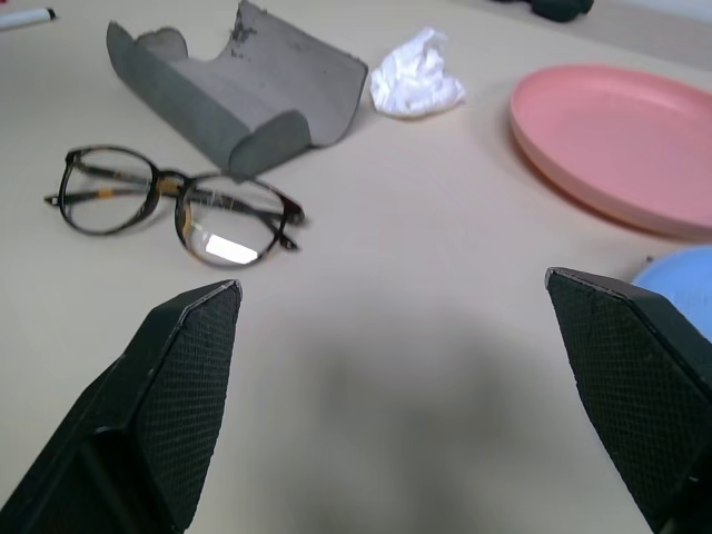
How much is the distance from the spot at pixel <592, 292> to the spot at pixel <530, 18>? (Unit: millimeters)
The distance is about 573 mm.

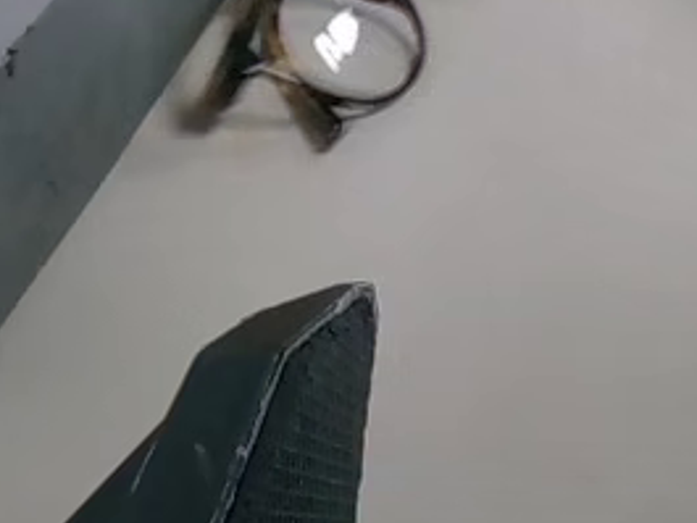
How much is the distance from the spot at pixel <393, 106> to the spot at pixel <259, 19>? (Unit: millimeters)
The distance is about 39 mm.

